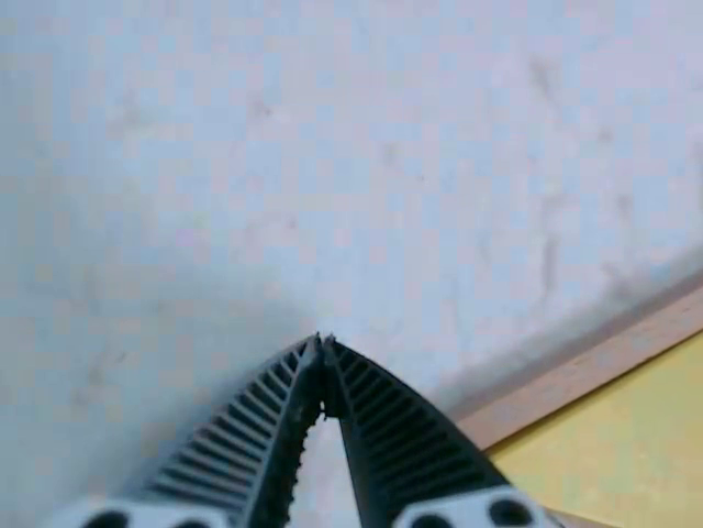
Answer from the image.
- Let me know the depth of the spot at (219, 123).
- Depth: 5.4 inches.
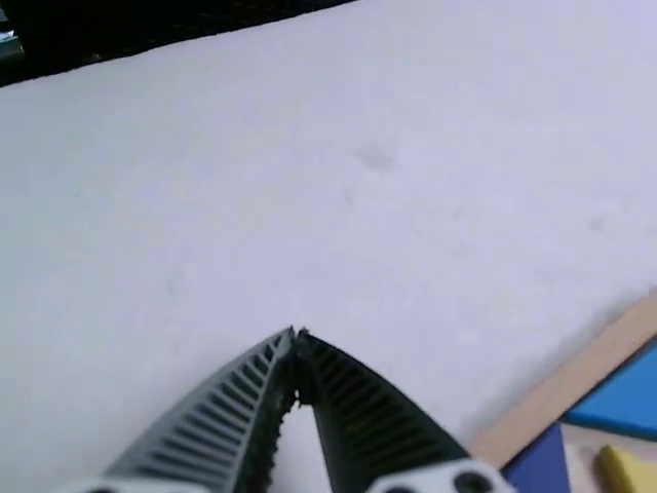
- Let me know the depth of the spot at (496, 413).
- Depth: 5.6 inches.
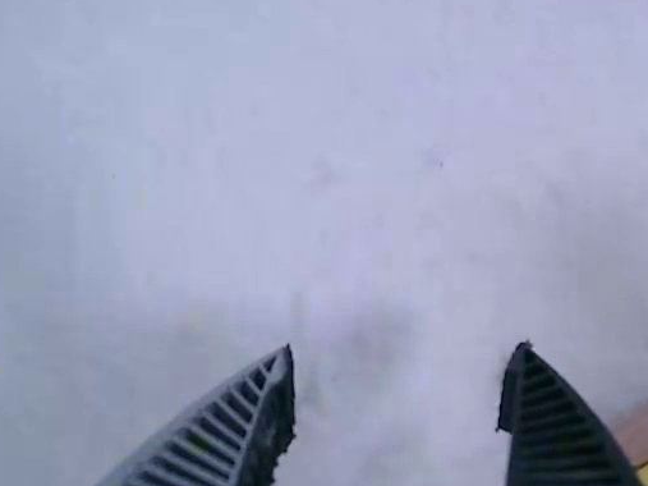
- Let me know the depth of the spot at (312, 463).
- Depth: 6.5 inches.
